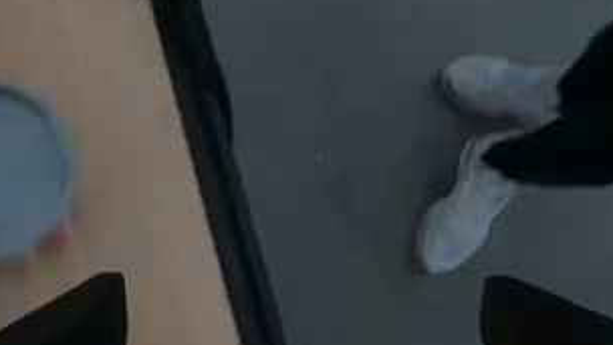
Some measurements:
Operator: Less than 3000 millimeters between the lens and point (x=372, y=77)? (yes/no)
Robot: yes
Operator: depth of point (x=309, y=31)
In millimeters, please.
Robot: 1280 millimeters
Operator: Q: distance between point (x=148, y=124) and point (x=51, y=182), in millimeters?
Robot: 76 millimeters
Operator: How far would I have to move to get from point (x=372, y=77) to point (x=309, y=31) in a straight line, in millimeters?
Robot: 152 millimeters
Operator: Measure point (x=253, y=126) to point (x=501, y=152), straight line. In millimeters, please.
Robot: 440 millimeters
